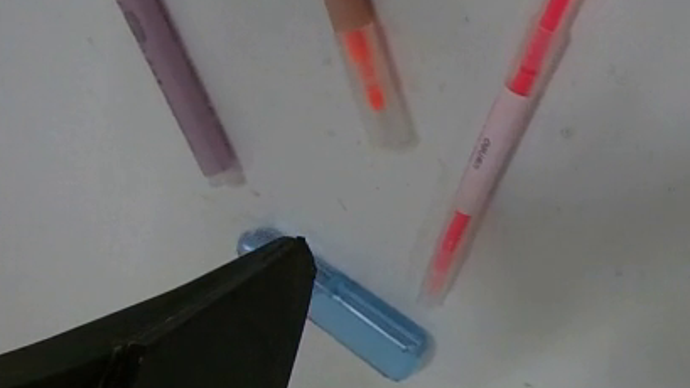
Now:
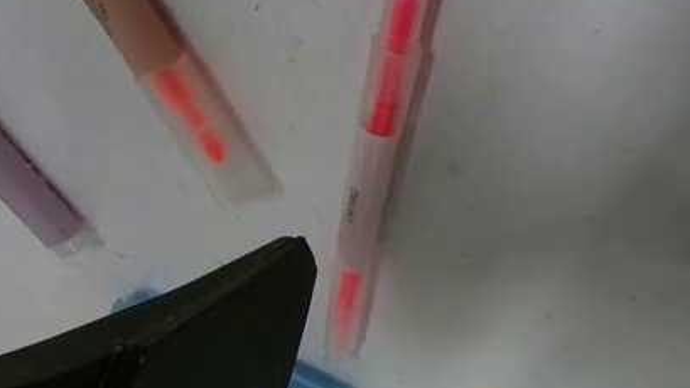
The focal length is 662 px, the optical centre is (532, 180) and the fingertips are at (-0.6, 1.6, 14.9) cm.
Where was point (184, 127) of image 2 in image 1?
[358, 77]
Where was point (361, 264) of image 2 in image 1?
[474, 208]
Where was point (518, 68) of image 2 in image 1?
[634, 54]
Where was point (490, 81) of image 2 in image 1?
[610, 63]
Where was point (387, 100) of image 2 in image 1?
[530, 66]
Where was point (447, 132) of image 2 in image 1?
[567, 102]
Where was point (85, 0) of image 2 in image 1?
out of view
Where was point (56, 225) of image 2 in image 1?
[216, 159]
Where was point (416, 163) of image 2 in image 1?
[535, 126]
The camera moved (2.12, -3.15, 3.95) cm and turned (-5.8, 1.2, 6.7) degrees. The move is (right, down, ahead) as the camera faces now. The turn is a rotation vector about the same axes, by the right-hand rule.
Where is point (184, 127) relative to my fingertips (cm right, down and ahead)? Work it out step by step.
In image 1: (358, 77)
Lens distortion: small
Corrected for the turn = (358, 77) rotated by (5.8, -1.2, -6.7) degrees = (324, 29)
Disparity in x = 324 - 184 = 140 px
Pixels from centre = 324 - 532 = -208 px
Depth = (focal length * move right - pixels from centre * move ahead) / disparity = (662 * 2.12 - (-208) * 3.95) / 140 = (1403.44 - (-821.6)) / 140 = 2225.04 / 140 = 15.9 cm
Right of the camera = (x - centre x) * depth / focal length = (184 - 532) * 15.9 / 662 = -8.4 cm
Down from the camera = (y - centre y) * depth / focal length = (127 - 180) * 15.9 / 662 = -1.3 cm
From the fingertips = (right, down, depth) - fingertips = (-8.4, -1.3, 15.9) - (-0.6, 1.6, 14.9) = (-7.8, -2.9, 1.0) cm
Would the fingertips close on that exact spot? no
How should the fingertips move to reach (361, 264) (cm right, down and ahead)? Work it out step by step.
In image 1: (474, 208)
Lens distortion: small
Corrected for the turn = (474, 208) rotated by (5.8, -1.2, -6.7) degrees = (460, 148)
Disparity in y = 148 - 264 = -116 px
Pixels from centre = 148 - 180 = -32 px
Depth = (focal length * move down - pixels from centre * move ahead) / disparity = (662 * (-3.15) - (-32) * 3.95) / (-116) = (-2085.3 - (-126.4)) / (-116) = -1958.9 / (-116) = 16.9 cm
Right of the camera = (x - centre x) * depth / focal length = (361 - 532) * 16.9 / 662 = -4.4 cm
Down from the camera = (y - centre y) * depth / focal length = (264 - 180) * 16.9 / 662 = 2.1 cm
From the fingertips = (right, down, depth) - fingertips = (-4.4, 2.1, 16.9) - (-0.6, 1.6, 14.9) = (-3.8, 0.5, 2.0) cm
Would the fingertips close on that exact spot? no
